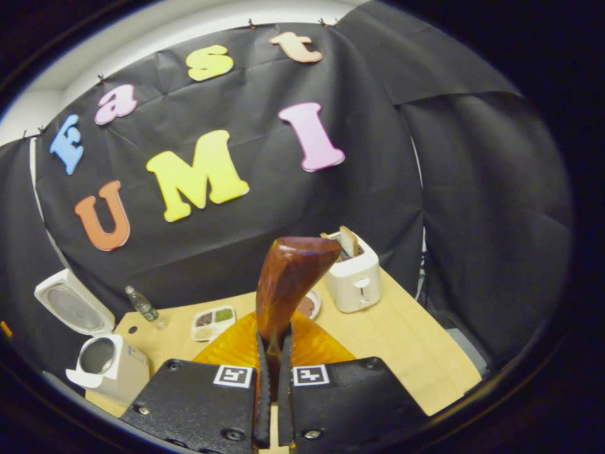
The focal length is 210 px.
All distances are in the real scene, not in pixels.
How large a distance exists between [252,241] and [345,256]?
371mm

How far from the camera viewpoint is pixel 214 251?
71.6 cm

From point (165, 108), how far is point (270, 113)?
1.460 feet

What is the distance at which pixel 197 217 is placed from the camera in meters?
0.69

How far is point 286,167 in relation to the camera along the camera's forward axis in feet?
2.33

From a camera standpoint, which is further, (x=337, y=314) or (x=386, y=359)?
(x=337, y=314)

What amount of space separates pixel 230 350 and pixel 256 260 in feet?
2.30

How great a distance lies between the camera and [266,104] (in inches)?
25.30

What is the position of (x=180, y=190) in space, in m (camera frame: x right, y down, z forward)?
(-0.456, -0.164, 0.653)

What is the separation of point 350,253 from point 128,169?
89.8 cm

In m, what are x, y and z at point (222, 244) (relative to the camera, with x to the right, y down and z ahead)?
(-0.302, 0.075, 0.718)

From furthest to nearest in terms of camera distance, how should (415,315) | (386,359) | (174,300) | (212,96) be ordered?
(174,300)
(212,96)
(415,315)
(386,359)

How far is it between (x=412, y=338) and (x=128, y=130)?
4.102 ft

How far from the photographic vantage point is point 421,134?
2.228 feet

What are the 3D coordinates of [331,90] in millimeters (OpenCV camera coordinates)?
(149, -642, 656)

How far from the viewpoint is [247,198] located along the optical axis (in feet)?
2.34

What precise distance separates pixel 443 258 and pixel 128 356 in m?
1.27

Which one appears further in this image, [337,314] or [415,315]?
[337,314]

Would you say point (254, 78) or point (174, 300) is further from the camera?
point (174, 300)

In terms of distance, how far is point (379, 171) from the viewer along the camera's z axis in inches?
30.98

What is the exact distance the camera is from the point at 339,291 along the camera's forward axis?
1.534 ft

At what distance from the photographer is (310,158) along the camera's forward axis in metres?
0.72

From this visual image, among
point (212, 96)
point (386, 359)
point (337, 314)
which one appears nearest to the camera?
point (386, 359)
